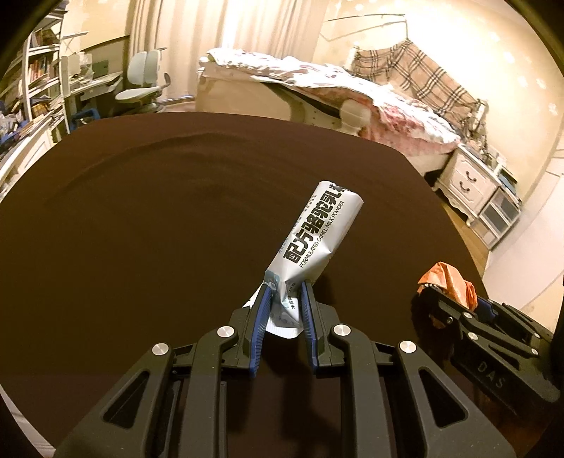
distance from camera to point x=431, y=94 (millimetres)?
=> 1452 millimetres
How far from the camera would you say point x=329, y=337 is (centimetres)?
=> 7.5 centimetres
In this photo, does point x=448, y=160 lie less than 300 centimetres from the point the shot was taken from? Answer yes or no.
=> yes
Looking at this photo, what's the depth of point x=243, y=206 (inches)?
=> 7.5 inches
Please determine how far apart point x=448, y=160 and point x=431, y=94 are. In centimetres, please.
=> 76.4 centimetres
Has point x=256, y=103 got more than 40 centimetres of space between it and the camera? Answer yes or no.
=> yes
